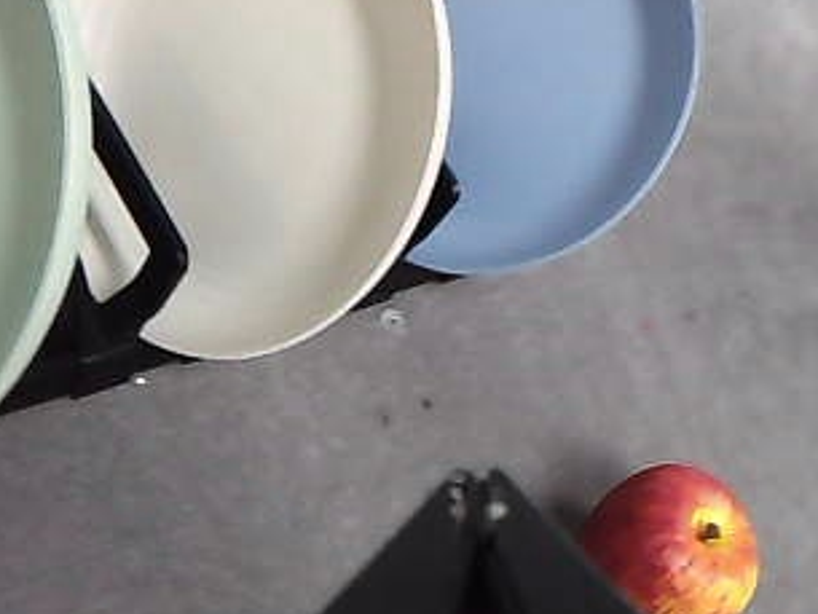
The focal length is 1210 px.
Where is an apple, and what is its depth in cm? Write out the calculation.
Position in the image: (674, 550)
Edge pixels: (618, 483), (745, 610)
Size in the image = sqrt((745 - 618)^2 + (610 - 483)^2) = 180 px
True size: about 7.2 cm
Depth = focal length * true size / size in the image = 1210 * 7.2 / 180 = 48.4 cm
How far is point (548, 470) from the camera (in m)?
0.56
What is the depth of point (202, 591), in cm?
44.7
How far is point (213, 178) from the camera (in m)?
0.46
